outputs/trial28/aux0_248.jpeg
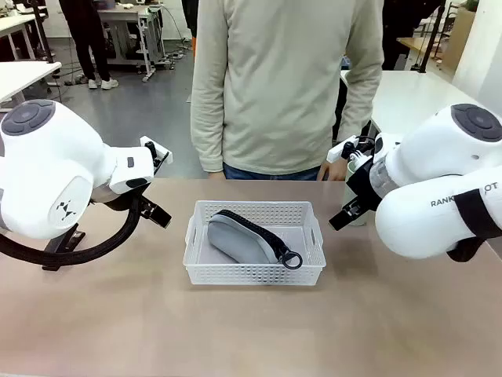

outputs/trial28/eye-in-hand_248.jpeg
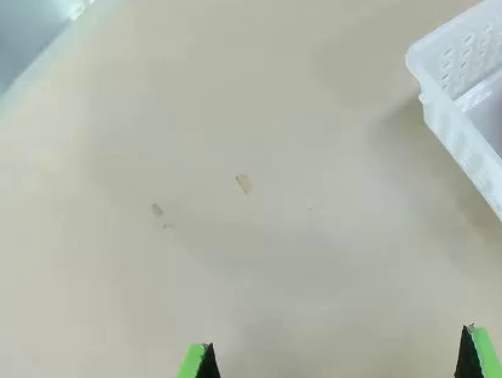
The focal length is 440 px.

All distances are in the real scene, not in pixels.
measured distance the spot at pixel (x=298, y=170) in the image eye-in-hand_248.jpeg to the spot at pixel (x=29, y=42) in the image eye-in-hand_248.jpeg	185.9 centimetres
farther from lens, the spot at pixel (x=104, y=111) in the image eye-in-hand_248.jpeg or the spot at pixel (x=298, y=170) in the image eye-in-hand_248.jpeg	the spot at pixel (x=104, y=111) in the image eye-in-hand_248.jpeg
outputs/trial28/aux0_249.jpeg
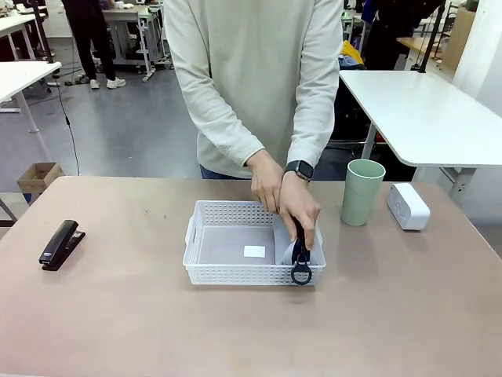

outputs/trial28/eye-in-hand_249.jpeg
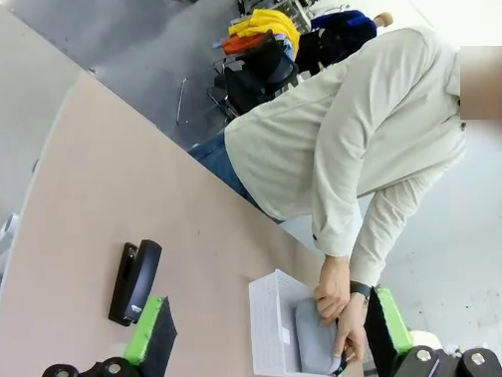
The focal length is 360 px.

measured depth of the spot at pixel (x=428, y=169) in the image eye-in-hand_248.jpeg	23.4 centimetres
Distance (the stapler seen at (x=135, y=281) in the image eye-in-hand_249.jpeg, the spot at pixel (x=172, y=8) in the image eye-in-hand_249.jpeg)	323.1 centimetres
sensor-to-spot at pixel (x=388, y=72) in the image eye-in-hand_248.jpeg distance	25.2 centimetres
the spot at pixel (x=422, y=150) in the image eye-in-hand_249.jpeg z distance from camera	80.2 centimetres
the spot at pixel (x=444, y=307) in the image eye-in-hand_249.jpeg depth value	325.2 centimetres
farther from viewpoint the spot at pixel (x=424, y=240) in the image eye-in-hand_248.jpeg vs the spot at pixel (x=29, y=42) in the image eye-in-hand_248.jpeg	the spot at pixel (x=29, y=42) in the image eye-in-hand_248.jpeg
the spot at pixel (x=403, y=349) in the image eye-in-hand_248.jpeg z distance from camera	21.8 centimetres
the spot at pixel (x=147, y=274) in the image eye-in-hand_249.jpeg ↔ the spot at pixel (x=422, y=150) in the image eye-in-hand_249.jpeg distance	68.5 centimetres
